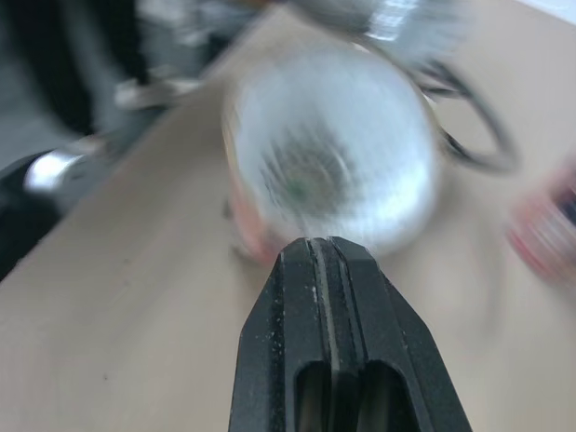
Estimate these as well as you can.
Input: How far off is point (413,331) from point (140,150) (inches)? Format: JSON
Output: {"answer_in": 10}
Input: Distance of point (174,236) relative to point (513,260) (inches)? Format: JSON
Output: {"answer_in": 10}
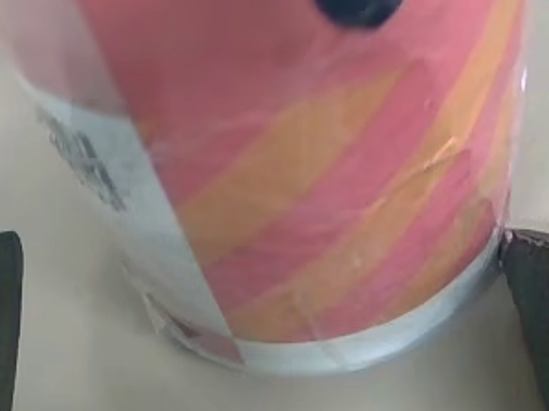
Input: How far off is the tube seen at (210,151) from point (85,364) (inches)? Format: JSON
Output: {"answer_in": 2}
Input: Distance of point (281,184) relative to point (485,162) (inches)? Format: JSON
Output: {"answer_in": 1}
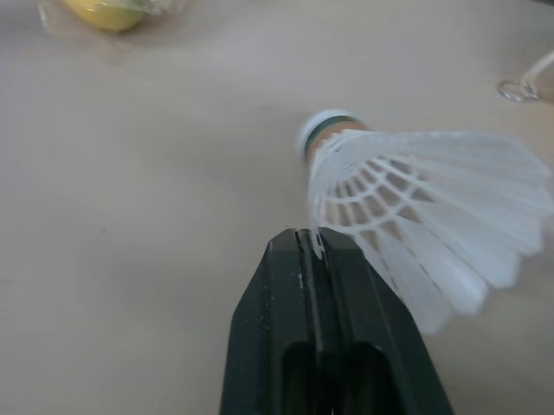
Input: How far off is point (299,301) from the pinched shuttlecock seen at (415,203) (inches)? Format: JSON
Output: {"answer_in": 4}
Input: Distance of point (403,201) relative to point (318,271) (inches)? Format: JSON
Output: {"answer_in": 3}
